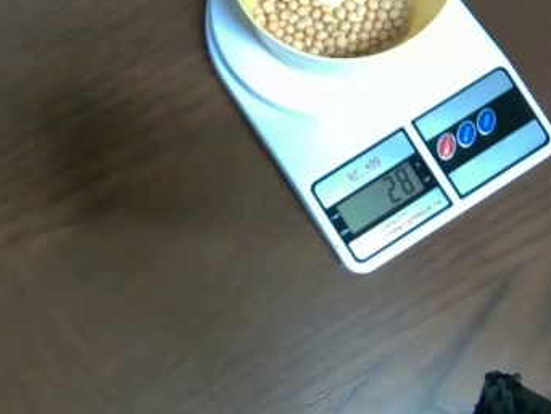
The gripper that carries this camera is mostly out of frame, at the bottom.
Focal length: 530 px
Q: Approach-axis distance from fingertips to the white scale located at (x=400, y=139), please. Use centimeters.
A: 23.3 cm
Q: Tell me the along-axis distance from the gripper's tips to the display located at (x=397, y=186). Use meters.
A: 0.219 m
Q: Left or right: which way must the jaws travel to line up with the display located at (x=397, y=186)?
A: right
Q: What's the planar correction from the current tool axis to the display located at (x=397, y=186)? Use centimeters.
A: right: 9.8 cm; down: 4.2 cm
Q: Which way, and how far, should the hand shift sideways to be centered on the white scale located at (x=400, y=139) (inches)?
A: right: 4.0 in
